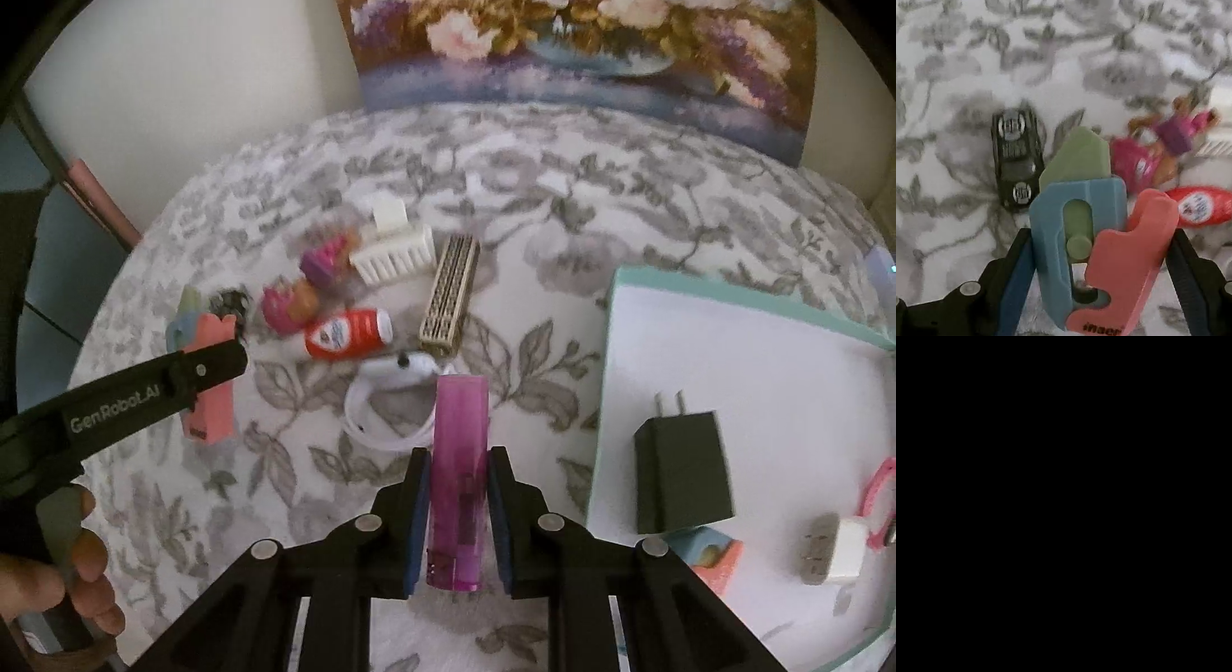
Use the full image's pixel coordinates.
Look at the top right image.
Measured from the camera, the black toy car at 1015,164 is 17 cm away.
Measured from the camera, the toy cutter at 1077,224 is 11 cm away.
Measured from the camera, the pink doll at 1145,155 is 16 cm away.
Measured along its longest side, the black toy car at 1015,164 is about 7 cm.
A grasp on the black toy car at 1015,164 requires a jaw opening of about 3 cm.
